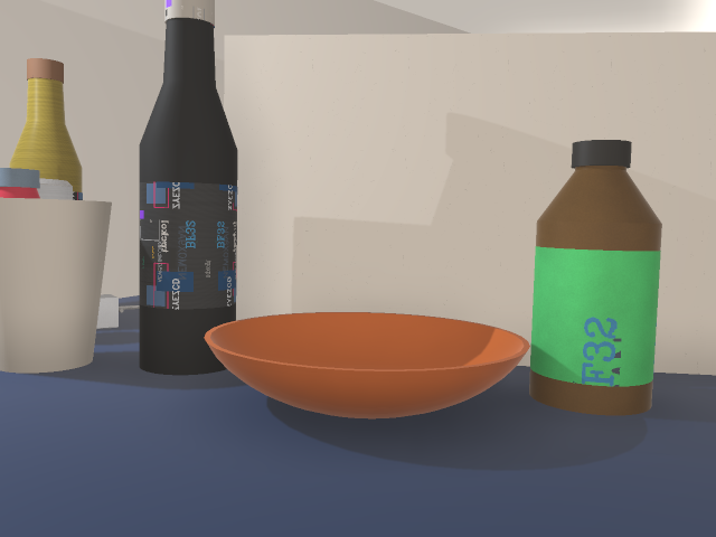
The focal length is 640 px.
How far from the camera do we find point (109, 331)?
0.53 metres

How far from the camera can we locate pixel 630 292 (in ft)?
1.06

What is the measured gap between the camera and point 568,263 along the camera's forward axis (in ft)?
1.08

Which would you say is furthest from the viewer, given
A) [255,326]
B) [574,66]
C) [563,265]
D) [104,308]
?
[104,308]

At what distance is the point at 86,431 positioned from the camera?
0.28 m

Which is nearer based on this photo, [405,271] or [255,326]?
[255,326]

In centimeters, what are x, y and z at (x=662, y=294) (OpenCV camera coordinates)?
(20.0, 1.7, 42.3)

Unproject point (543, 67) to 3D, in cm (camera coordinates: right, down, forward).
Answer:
(12.1, -13.1, 42.1)

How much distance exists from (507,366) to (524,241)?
155 mm

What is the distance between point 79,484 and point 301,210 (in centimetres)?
25.5

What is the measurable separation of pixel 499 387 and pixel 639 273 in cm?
10.4

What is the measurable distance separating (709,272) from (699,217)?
36 mm

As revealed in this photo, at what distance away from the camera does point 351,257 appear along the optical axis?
44.4 centimetres

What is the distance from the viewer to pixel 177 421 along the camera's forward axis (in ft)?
0.98

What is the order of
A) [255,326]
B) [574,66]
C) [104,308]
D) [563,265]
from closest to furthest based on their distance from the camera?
[563,265] < [255,326] < [574,66] < [104,308]

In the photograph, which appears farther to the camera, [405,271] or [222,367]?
[405,271]

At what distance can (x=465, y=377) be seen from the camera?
278 millimetres

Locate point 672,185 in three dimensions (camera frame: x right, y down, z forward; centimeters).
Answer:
(20.4, -5.4, 41.7)

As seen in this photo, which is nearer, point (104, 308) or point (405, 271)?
point (405, 271)

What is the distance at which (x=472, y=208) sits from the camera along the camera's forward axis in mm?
433

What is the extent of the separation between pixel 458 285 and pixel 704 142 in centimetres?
18.1

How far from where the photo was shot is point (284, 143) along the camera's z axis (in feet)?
1.46

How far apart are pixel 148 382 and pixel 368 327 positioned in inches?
5.54
